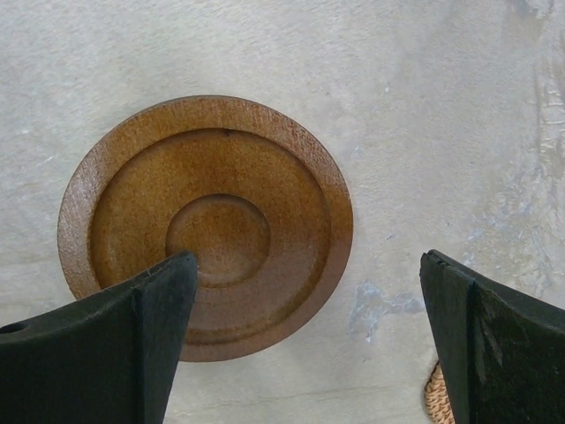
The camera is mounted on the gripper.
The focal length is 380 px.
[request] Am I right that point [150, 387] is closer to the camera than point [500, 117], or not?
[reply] Yes.
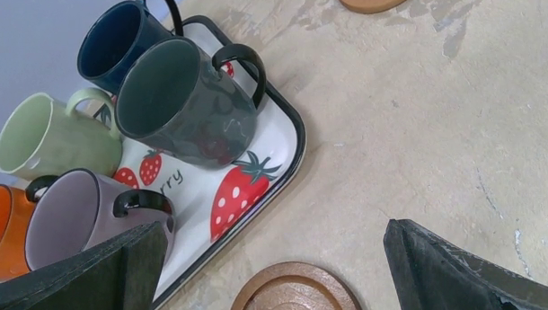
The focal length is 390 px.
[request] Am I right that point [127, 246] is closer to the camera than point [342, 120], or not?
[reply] Yes.
